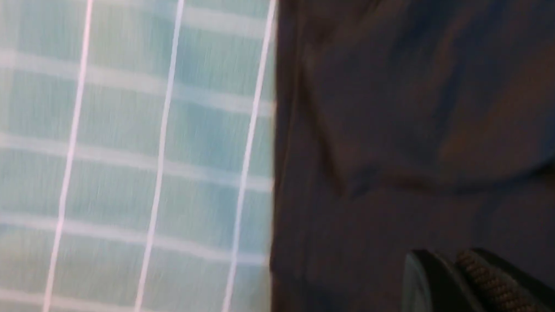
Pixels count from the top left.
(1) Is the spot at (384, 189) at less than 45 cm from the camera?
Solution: yes
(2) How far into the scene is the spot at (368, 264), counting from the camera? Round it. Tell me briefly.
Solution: About 28 cm.
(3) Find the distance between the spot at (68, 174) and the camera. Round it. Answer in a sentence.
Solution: The spot at (68, 174) sits about 26 cm away.
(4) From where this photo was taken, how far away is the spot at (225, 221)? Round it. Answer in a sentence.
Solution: It's 27 cm away.
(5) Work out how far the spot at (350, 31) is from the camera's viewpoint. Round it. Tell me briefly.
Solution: Depth: 28 cm.
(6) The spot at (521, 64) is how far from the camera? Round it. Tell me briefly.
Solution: Looks like 28 cm.
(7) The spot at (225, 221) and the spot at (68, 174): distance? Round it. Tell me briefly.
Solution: Estimated: 9 cm.
